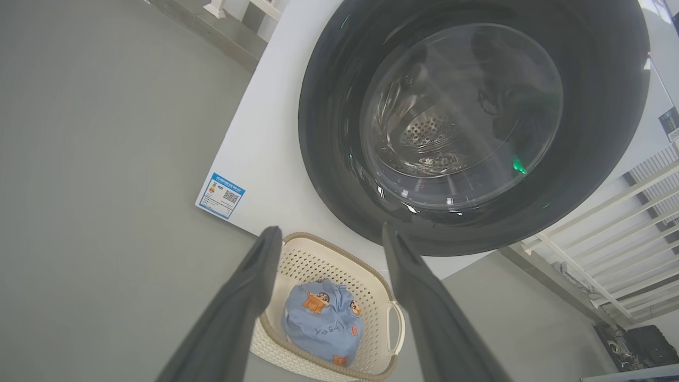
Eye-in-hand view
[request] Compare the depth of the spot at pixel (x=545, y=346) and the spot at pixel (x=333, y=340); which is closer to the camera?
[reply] spot at pixel (x=333, y=340)
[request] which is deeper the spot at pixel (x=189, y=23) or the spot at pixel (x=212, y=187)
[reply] spot at pixel (x=189, y=23)
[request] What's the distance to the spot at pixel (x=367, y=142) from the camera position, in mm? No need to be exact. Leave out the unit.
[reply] 436
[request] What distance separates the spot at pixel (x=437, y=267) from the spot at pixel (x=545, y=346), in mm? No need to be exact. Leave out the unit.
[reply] 1134
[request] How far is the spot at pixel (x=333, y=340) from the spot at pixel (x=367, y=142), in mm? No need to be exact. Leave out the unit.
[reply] 355
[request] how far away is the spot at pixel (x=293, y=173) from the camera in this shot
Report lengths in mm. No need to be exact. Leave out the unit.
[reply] 476
